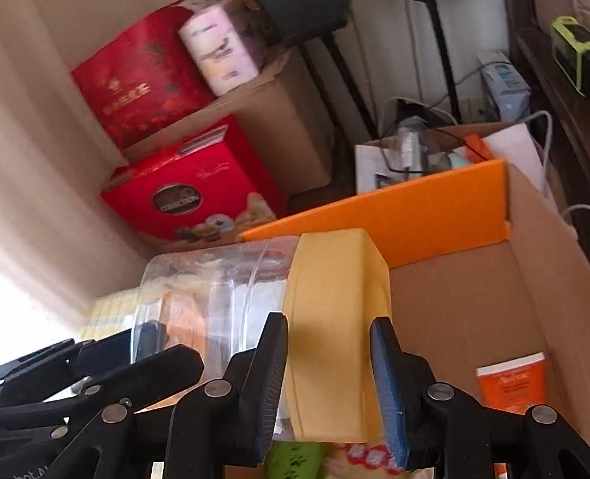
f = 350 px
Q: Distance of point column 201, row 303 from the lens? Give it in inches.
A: 6.5 inches
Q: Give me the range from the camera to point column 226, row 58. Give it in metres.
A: 0.564 metres
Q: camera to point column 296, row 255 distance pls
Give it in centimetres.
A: 14.7 centimetres
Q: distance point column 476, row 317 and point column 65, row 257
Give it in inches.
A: 25.0 inches
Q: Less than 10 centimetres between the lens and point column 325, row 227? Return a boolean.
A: False
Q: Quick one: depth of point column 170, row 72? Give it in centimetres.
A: 53.7 centimetres
